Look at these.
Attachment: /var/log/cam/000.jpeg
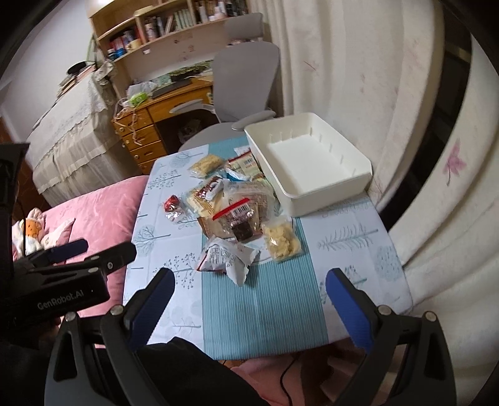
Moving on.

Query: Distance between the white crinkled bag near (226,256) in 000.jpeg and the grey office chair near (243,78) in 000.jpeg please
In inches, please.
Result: That's roughly 36.0in.
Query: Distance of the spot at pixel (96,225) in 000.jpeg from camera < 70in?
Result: yes
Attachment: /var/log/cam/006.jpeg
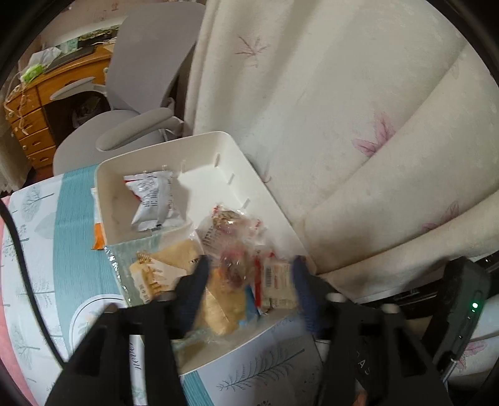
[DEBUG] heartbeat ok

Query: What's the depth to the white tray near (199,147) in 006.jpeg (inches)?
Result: Roughly 13.2in from the viewpoint.
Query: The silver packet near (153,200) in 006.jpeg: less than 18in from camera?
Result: yes
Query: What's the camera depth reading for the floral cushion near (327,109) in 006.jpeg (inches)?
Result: Around 7.4in.
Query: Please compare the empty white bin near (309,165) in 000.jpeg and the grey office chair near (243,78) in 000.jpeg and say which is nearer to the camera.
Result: Closer: the empty white bin
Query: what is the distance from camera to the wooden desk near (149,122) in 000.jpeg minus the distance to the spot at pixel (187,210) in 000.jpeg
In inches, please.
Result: Roughly 25.9in farther from the camera.
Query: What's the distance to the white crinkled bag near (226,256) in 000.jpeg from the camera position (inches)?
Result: It's roughly 13.6in from the lens.
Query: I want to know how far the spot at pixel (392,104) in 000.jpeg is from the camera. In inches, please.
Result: The spot at pixel (392,104) in 000.jpeg sits about 9.5in away.
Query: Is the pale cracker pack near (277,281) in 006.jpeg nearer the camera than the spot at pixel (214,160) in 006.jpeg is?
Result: yes
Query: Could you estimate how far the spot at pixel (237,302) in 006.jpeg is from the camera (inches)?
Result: The depth is 8.4in.
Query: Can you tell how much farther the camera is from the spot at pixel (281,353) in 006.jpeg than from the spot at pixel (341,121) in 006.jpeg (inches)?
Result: Close to 3.4in.
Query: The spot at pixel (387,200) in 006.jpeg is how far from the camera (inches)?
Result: About 5.3in.
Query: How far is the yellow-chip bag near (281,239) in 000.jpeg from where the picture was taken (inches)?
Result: Its depth is about 14.7in.
